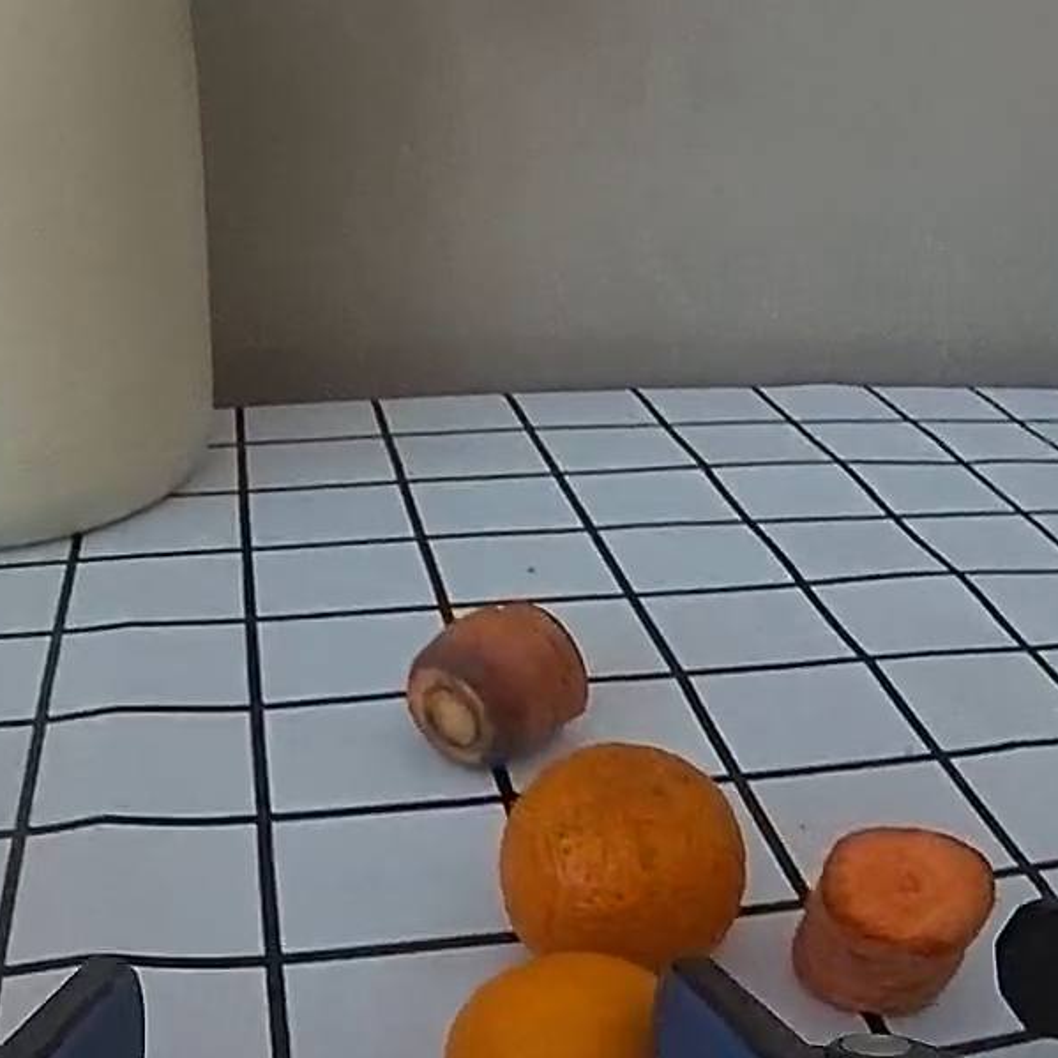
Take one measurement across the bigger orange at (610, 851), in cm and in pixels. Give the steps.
Real size ≈ 3.9 cm
Opposite edges: (502, 838), (745, 869)
Size in the image = √((745 - 502)² + (869 - 838)²) = 245 px
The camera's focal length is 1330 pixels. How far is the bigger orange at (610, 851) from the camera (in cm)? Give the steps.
Depth = focal length · real size / size in the image = 1330 · 3.9 / 245 = 21.2 cm
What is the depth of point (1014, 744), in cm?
27.0
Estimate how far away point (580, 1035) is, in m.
0.166
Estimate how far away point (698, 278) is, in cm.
48.2
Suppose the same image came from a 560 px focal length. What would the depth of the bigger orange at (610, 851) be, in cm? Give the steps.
Depth = focal length · real size / size in the image = 560 · 3.9 / 245 = 8.9 cm
